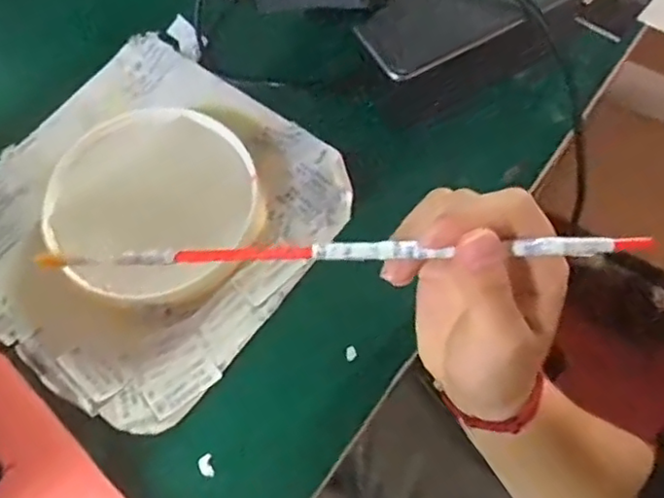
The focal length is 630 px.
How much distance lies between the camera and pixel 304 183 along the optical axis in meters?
0.368

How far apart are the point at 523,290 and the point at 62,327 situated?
0.773 ft

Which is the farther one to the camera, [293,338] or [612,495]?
[612,495]

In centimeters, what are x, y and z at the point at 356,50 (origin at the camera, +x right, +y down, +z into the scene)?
(1.5, -12.7, 40.1)

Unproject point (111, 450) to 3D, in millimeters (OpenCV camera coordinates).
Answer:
(-108, 99, 302)

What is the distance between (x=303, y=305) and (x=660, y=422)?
2.341 ft

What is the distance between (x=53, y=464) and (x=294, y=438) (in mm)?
118

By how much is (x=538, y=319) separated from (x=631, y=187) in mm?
794

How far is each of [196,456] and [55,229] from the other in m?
0.145

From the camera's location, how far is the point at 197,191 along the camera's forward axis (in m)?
0.347

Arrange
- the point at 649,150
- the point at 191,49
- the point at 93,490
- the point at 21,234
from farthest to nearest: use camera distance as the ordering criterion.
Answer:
the point at 649,150, the point at 191,49, the point at 21,234, the point at 93,490

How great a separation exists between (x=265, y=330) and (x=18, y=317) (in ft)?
0.448

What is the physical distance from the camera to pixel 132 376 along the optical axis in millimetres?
321

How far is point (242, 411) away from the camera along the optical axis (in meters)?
0.316

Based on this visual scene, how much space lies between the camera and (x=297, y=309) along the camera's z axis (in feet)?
1.091

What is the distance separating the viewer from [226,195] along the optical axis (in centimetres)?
34.6

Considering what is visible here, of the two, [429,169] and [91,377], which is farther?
[429,169]

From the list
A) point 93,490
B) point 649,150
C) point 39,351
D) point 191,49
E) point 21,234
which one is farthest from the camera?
point 649,150

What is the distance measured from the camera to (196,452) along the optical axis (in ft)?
1.000

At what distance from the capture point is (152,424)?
30.4 centimetres

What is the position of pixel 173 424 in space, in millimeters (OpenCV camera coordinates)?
(-79, 87, 307)

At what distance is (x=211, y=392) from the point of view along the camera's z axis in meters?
0.316
